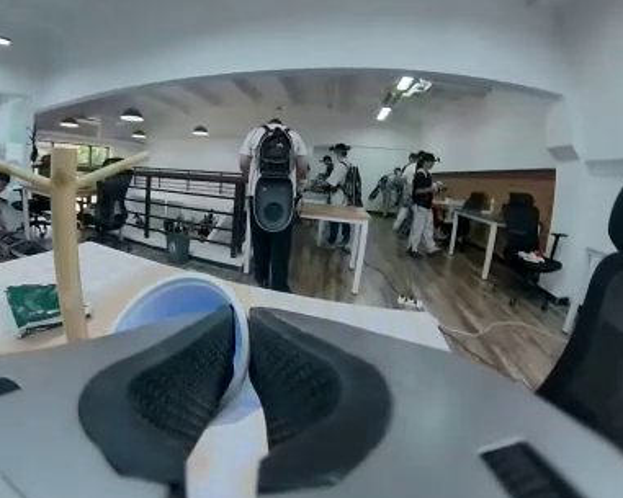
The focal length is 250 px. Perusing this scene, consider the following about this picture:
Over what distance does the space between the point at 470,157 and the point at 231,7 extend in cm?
449.2

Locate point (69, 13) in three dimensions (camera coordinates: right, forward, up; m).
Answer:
(-3.593, 1.457, 3.550)

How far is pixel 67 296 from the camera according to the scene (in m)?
0.14

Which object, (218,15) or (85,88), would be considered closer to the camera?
(218,15)

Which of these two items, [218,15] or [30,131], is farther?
[30,131]

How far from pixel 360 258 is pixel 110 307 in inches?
85.74

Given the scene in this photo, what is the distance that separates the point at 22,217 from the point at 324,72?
4.46 m

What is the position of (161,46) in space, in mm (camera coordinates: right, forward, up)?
(-1797, 2031, 2538)

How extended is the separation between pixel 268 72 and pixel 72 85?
3466 mm

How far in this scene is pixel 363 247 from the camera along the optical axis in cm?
242.1

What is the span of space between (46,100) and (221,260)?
15.148 ft

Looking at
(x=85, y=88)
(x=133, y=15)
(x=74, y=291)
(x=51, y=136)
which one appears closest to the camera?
(x=74, y=291)

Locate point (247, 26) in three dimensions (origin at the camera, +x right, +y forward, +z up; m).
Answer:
(-0.572, 1.982, 2.451)

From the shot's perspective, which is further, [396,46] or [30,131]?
[30,131]

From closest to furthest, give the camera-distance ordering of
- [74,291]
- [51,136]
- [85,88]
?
[74,291] < [85,88] < [51,136]

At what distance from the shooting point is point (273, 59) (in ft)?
6.94

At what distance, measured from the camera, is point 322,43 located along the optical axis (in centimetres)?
204.5

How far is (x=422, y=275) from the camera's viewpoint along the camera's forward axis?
3269mm

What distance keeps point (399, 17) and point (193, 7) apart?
246.7 cm

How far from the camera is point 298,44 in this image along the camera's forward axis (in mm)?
2057

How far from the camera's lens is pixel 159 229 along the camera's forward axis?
293.0 cm

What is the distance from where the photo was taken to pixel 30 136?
2.43 metres

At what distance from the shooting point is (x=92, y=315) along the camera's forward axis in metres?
0.40
